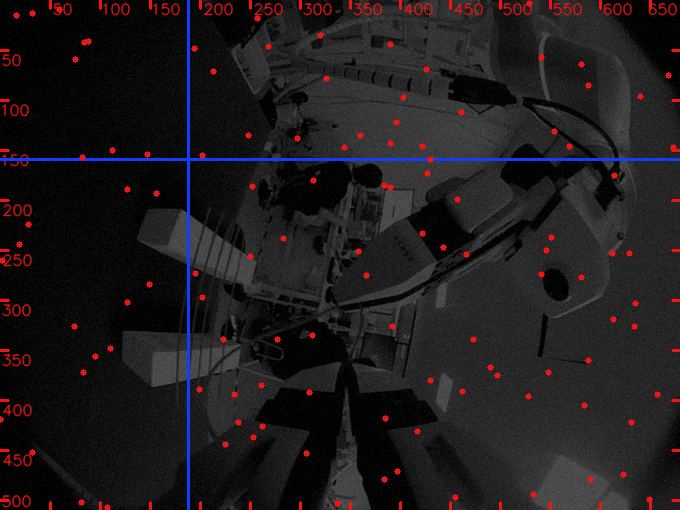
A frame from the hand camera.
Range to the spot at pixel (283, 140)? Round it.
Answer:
2.2 m
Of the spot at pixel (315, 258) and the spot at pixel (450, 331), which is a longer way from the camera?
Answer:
The spot at pixel (315, 258)
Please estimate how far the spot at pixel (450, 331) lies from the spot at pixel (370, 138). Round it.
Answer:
3.3 m
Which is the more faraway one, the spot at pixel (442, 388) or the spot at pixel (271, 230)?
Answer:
The spot at pixel (442, 388)
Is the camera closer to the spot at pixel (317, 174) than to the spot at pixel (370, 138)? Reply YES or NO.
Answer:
YES
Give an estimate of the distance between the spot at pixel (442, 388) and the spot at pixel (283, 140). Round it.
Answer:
4.3 m
